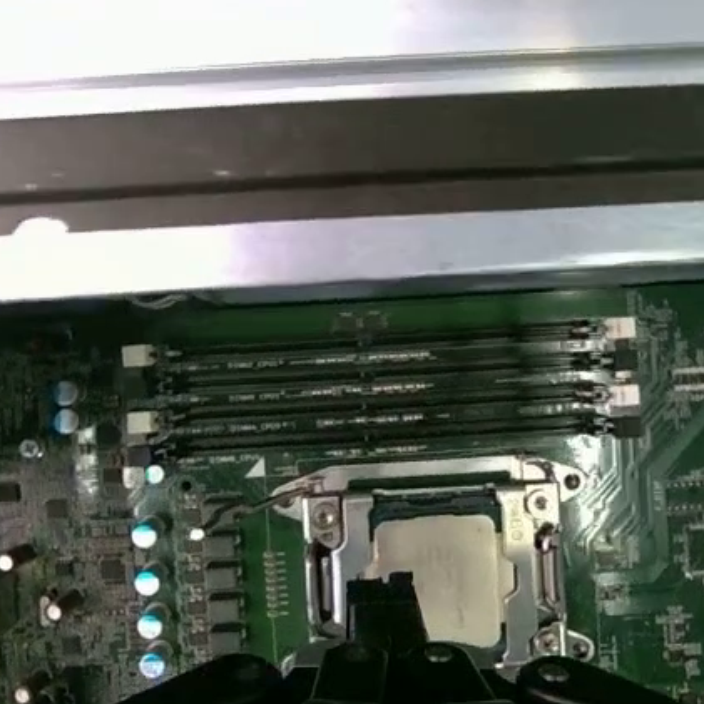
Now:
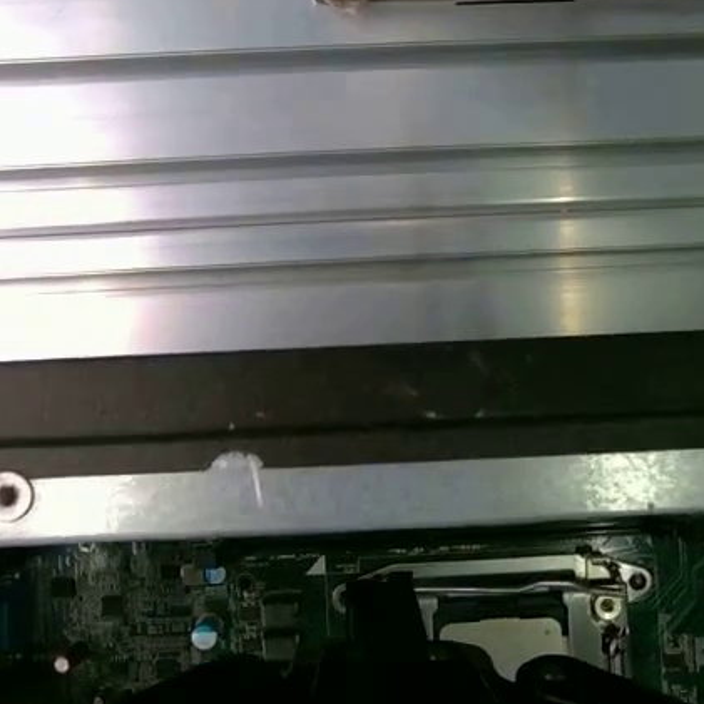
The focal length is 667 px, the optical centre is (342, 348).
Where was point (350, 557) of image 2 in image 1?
[289, 460]
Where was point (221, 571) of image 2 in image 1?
[158, 469]
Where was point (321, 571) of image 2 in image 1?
[261, 473]
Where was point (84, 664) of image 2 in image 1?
[29, 565]
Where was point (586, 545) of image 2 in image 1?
[520, 447]
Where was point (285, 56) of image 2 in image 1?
out of view
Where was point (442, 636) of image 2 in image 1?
[377, 533]
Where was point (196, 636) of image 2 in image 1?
[136, 534]
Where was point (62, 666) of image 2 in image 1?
[6, 564]
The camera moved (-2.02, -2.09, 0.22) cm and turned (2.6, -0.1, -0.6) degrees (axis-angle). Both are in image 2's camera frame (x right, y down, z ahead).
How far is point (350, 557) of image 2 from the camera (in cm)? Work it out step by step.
In image 1: (289, 460)
Lens distortion: small
Corrected for the turn = (289, 460) rotated by (-2.6, 0.1, 0.6) degrees = (288, 491)
Disparity in y = 491 − 557 = -66 px
Pixels from centre = 491 − 348 = 143 px
Depth = (focal length × move down − pixels from centre × move ahead) ÷ disparity = (667 × (-2.09) − 143 × 0.22) ÷ (-66) = (-1394.03 − 31.46) ÷ (-66) = -1425.49 ÷ (-66) = 21.6 cm
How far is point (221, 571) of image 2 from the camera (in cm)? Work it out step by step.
In image 1: (158, 469)
Lens distortion: small
Corrected for the turn = (158, 469) rotated by (-2.6, 0.1, 0.6) degrees = (156, 499)
Disparity in y = 499 − 571 = -72 px
Pixels from centre = 499 − 348 = 151 px
Depth = (focal length × move down − pixels from centre × move ahead) ÷ disparity = (667 × (-2.09) − 151 × 0.22) ÷ (-72) = (-1394.03 − 33.22) ÷ (-72) = -1427.25 ÷ (-72) = 19.8 cm
